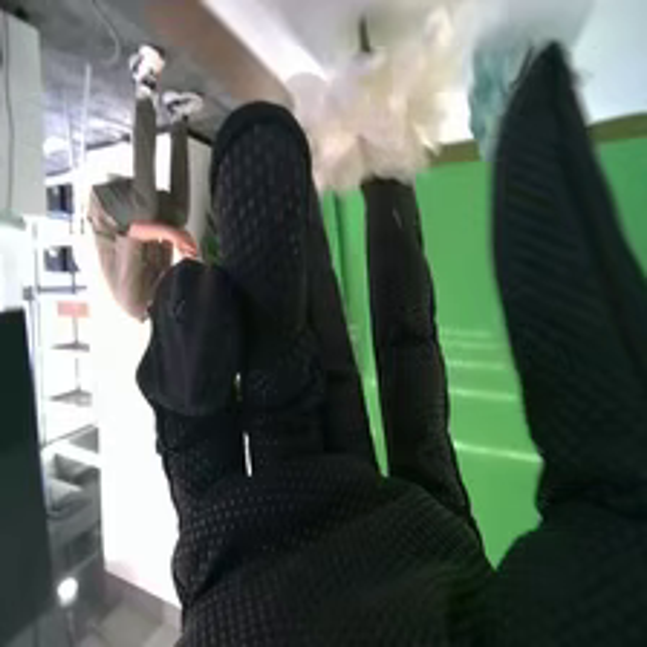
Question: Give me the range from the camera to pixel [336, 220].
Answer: 1.29 m

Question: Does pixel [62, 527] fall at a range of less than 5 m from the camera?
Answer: Yep

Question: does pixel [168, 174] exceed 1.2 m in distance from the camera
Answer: Yep

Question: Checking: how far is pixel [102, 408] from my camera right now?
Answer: 2.91 m

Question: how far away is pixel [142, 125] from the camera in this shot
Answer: 1.85 m

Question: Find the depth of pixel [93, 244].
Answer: 1.98 m

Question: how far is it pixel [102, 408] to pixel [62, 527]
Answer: 0.90 m

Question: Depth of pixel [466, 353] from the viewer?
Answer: 1.06 m

